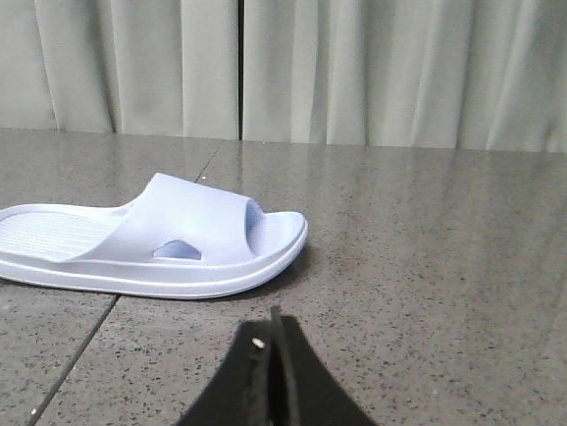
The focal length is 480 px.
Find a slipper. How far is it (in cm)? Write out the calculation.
Pixel: (146, 250)
Opposite edges: (133, 294), (143, 191)
Span in the image = √((143 - 133)² + (294 - 191)²) = 103 px
Real span ≈ 7.1 cm
Distance = focal length · real span / span in the image = 480 · 7.1 / 103 = 33.1 cm
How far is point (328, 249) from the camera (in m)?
0.393
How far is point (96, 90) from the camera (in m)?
0.740
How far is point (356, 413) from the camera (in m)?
0.074
